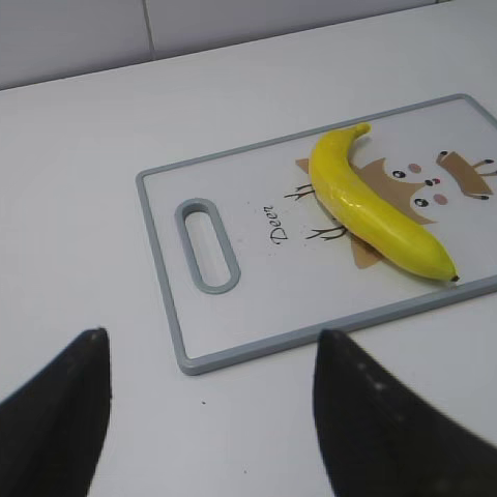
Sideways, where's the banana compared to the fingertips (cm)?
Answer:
I'd say 12.7 centimeters to the right.
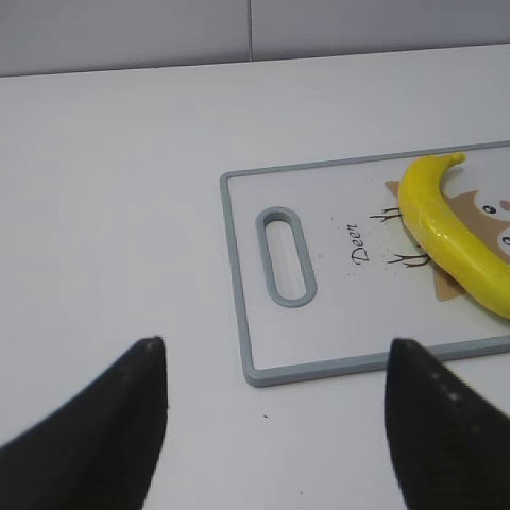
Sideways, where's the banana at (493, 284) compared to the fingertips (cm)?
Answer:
I'd say 16.5 centimeters to the right.
